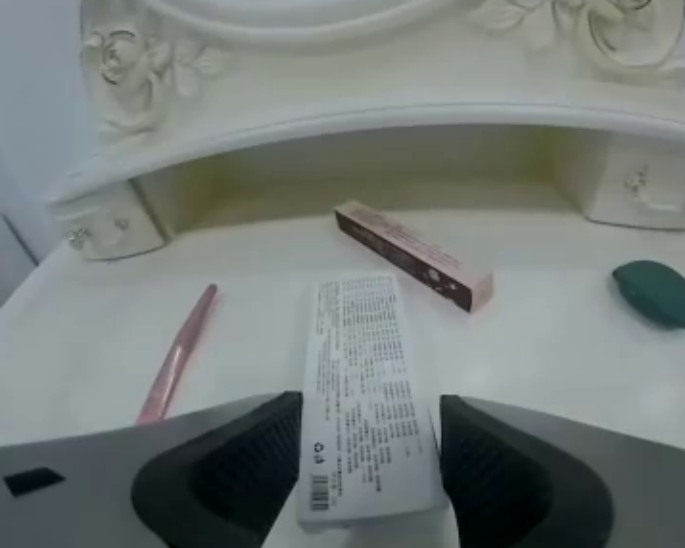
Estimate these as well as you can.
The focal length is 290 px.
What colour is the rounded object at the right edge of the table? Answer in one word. Green
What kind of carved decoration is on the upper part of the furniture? Raised flowers and leaves
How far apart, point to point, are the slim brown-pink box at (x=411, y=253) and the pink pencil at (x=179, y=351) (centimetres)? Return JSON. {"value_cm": 15.1}
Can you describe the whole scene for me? A gripper with black fingers is at a white, ornate dressing table, with a white printed box between its fingers. A slim pink and brown box, a thin pink stick-like item and a dark green rounded object lie on the tabletop. Behind them are an open shelf space, small drawers and carved flower decorations.
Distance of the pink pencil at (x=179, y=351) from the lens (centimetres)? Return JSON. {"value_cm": 16.4}
